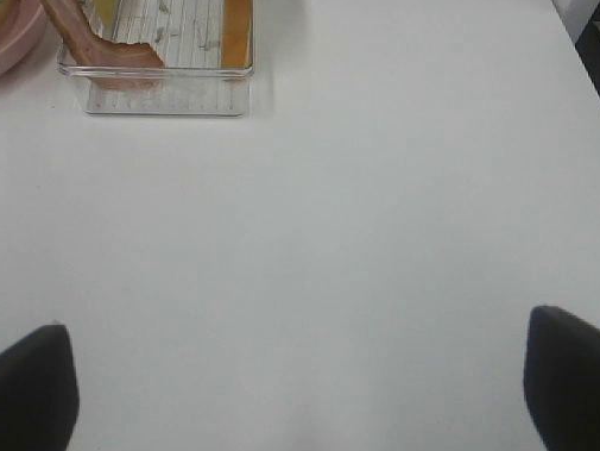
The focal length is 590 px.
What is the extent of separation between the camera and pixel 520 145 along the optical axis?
0.45m

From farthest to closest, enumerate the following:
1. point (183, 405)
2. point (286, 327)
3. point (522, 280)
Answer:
point (522, 280) > point (286, 327) > point (183, 405)

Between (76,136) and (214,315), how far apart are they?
173 mm

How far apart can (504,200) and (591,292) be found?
0.08m

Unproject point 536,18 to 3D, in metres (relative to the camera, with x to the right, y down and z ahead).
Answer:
(0.214, -0.188, 0.539)

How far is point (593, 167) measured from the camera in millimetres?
446

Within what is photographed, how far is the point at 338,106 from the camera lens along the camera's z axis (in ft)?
1.51

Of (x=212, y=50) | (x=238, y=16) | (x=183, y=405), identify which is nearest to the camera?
(x=183, y=405)

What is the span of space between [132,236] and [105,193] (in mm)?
40

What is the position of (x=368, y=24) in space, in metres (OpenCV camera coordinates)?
(0.061, -0.177, 0.518)

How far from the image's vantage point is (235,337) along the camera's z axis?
35.1 centimetres

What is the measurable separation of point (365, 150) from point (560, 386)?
0.34 m

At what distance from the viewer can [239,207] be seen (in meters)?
0.40

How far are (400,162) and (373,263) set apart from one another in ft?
0.29

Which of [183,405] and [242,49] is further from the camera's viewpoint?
[242,49]

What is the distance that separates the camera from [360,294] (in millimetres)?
372

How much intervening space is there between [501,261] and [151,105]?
0.27m

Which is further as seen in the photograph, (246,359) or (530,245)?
(530,245)

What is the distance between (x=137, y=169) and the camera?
1.351 feet

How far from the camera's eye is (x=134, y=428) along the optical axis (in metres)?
0.32

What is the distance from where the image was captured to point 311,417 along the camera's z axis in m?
0.33

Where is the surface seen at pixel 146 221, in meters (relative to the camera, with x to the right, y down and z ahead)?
(-0.101, -0.002, 0.389)

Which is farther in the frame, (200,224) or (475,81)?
(475,81)
